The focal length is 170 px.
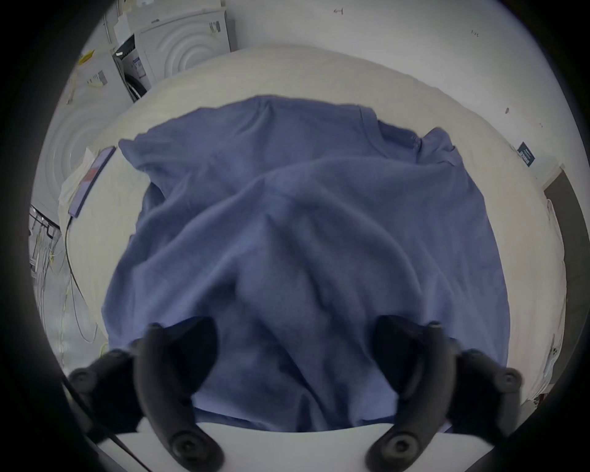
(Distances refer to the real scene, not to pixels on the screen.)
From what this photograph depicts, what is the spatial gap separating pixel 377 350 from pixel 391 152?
0.207m

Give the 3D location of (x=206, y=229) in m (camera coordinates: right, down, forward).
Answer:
(-0.079, -0.006, 0.141)

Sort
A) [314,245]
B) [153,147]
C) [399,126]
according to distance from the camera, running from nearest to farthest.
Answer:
1. [314,245]
2. [153,147]
3. [399,126]

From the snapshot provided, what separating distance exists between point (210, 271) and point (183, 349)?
0.242ft

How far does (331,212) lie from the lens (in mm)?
142

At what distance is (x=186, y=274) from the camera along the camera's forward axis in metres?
0.137

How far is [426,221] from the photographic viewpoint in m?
0.167

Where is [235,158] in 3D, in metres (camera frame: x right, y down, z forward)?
(-0.070, -0.092, 0.184)

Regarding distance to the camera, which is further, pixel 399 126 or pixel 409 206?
pixel 399 126

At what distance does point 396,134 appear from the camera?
0.573 feet

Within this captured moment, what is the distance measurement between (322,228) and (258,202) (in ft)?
0.197

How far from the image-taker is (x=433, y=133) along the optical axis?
195mm

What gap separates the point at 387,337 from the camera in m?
0.105

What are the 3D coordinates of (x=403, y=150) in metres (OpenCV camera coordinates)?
(0.135, -0.108, 0.174)

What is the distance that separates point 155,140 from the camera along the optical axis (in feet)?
0.560

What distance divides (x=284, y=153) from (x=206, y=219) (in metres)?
0.103

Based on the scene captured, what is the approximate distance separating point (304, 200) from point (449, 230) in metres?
0.190

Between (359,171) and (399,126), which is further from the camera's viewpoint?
(399,126)

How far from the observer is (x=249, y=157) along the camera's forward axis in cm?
17.7

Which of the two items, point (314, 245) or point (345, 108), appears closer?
point (314, 245)

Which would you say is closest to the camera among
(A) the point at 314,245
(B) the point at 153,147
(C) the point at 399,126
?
(A) the point at 314,245

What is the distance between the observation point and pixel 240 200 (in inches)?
5.70

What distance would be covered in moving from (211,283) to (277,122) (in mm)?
191
